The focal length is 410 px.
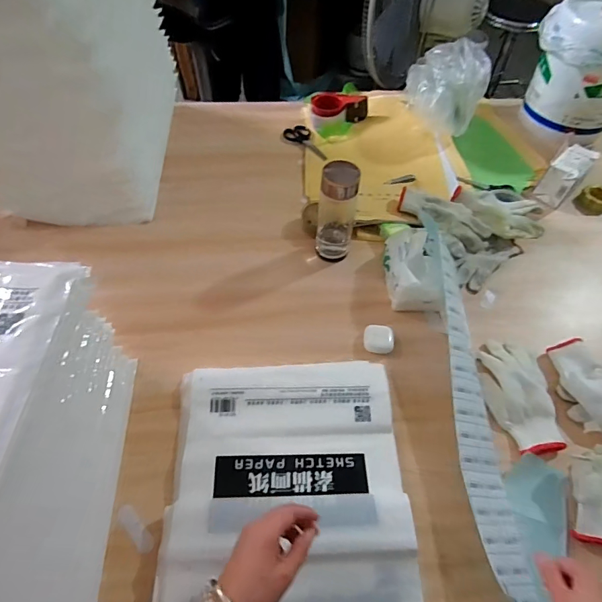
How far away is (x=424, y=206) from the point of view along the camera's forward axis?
2.656 feet

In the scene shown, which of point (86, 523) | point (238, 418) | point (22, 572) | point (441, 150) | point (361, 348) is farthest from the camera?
point (441, 150)

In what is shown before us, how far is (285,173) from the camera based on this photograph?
928mm

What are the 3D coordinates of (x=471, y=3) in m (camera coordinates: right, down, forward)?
(0.421, -0.733, 0.997)

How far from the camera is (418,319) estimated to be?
0.713m

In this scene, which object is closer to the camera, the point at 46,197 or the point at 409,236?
the point at 409,236

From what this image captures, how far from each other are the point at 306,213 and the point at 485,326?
0.393 metres

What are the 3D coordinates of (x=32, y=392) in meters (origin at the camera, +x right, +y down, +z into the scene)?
(-0.234, 0.080, 0.354)

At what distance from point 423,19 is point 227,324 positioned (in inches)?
37.35

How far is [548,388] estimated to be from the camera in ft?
2.121

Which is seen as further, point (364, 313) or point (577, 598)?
point (364, 313)

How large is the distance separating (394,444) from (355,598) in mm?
188

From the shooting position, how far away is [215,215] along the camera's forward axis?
857 mm

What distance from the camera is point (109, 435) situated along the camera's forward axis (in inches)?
21.72

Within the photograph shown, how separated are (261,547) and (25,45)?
0.709m

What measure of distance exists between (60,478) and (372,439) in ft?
1.258

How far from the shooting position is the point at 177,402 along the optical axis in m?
0.625

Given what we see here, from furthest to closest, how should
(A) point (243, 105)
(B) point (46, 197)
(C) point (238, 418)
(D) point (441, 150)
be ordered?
(A) point (243, 105)
(D) point (441, 150)
(B) point (46, 197)
(C) point (238, 418)

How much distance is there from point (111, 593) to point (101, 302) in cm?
41.5

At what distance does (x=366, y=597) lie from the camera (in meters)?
0.458

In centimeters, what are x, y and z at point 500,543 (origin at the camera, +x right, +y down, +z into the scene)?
(25.0, 30.4, 50.8)

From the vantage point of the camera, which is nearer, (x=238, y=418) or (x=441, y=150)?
(x=238, y=418)

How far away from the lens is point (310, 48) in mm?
2494
